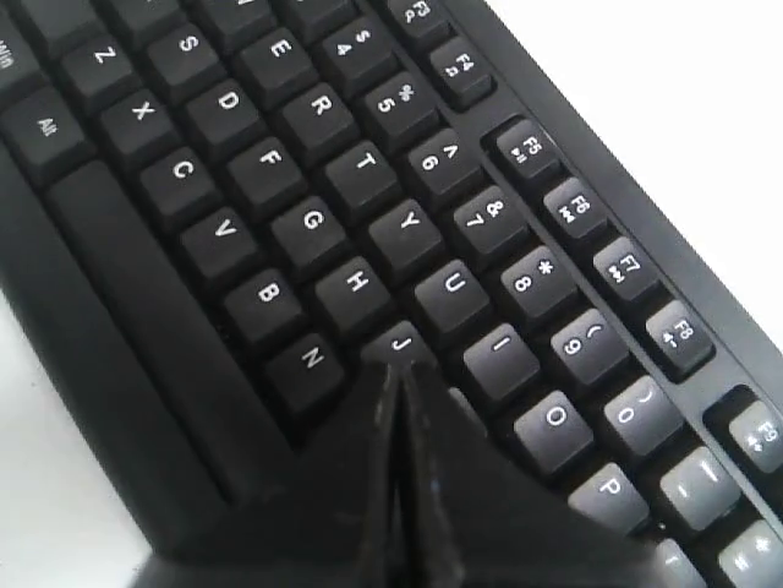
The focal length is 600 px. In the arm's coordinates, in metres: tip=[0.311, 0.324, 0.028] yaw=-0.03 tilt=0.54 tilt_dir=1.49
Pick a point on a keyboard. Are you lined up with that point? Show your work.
Keyboard: pixel (264, 196)
Where the gripper would land: (393, 432)
Offset right in the picture ≈ -0.032 m
Offset up in the picture ≈ 0.056 m
Picture right, in the arm's axes = (cos(yaw), sin(yaw)) = (cos(-0.03), sin(-0.03)) = (1.000, -0.030)
Picture up, in the arm's axes = (-sin(yaw), cos(yaw)) = (0.030, 1.000)
Move = offset right × picture right + offset up × picture up = -0.032 × (1.000, -0.030) + 0.056 × (0.030, 1.000) = (-0.030, 0.057) m
Target = tip + move = (0.311, 0.324) + (-0.030, 0.057) = (0.281, 0.381) m
Length of the move = √((-0.030)² + 0.057²) = 0.064 m
Lined up (within 0.02 m)? 0.064 ≥ 0.02, so no
